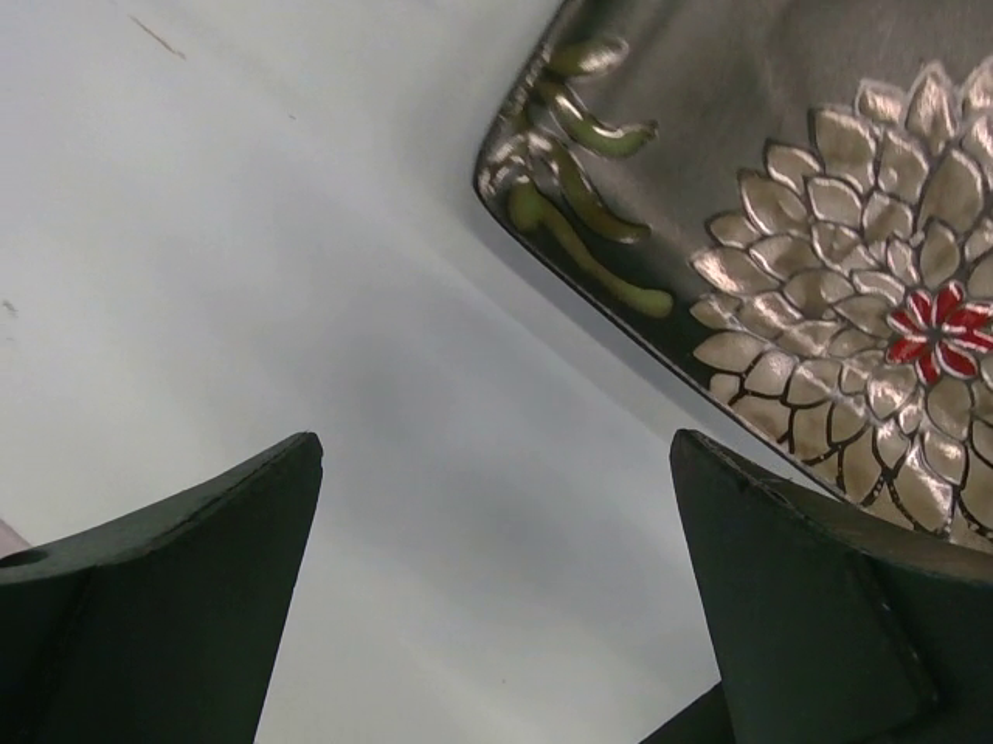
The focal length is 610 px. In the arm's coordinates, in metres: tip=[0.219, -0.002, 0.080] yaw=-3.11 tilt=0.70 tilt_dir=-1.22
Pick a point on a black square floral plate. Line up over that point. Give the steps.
Black square floral plate: pixel (756, 177)
Spot straight below the gripper: (544, 387)
Gap right in the picture: about 0.063 m
Gap up in the picture: about 0.067 m
Picture right, in the arm's axes = (cos(yaw), sin(yaw)) = (cos(-3.11), sin(-3.11)) = (-1.000, -0.032)
Picture up, in the arm's axes = (-sin(yaw), cos(yaw)) = (0.032, -1.000)
Move = gap right * picture right + gap up * picture up = 0.063 * (-1.000, -0.032) + 0.067 * (0.032, -1.000) = (-0.061, -0.069) m
Target = tip + move = (0.219, -0.002) + (-0.061, -0.069) = (0.158, -0.071) m
Distance to move = sqrt((-0.061)^2 + (-0.069)^2) = 0.092 m
Already lined up (within 0.02 m)? 0.092 >= 0.02, so no
